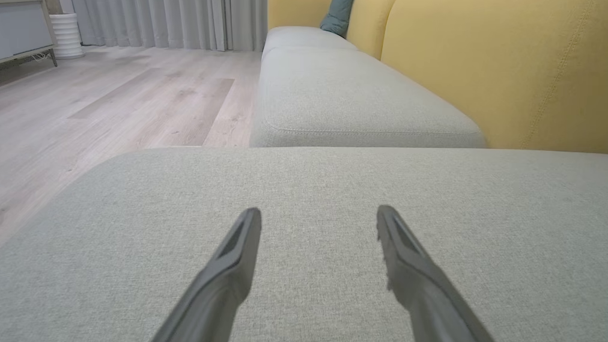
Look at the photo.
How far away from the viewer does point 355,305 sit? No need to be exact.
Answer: ~216 mm.
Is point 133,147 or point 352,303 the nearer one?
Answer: Point 352,303.
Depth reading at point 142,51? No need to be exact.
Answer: ~3229 mm.
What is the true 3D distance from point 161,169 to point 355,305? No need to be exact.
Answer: ~314 mm.
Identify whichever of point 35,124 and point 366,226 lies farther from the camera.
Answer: Point 35,124.
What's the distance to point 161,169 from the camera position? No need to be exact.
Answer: ~403 mm.
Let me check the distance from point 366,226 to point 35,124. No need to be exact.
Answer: ~1802 mm.
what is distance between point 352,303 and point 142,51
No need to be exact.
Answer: ~3739 mm.
